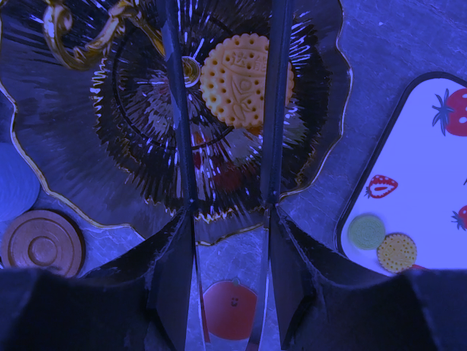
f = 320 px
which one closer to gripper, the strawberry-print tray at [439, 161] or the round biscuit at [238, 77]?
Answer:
round biscuit
